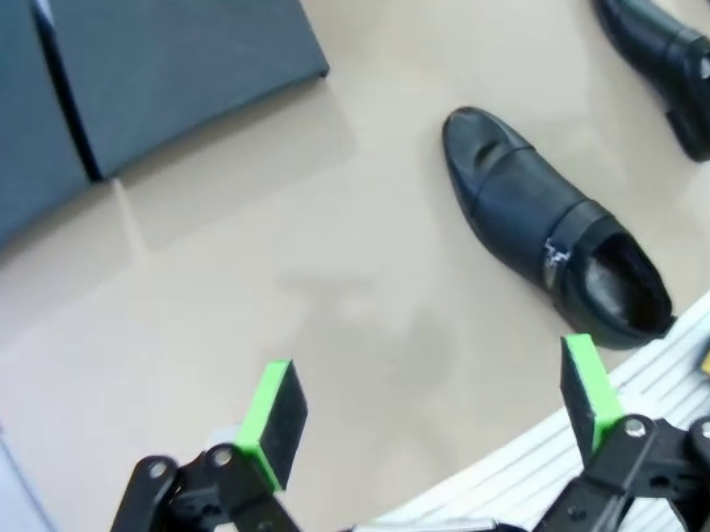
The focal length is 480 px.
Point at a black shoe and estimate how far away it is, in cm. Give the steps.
Position in the image: (533, 220)
Edges: (515, 271), (584, 196)
Size in pixels = sqrt((584 - 515)^2 + (271 - 196)^2) = 102 px
Actual size ≈ 8.9 cm
Depth = focal length * actual size / size in pixels = 480 * 8.9 / 102 = 41.9 cm
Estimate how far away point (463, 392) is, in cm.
41.9
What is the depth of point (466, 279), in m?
0.435
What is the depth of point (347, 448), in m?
0.392
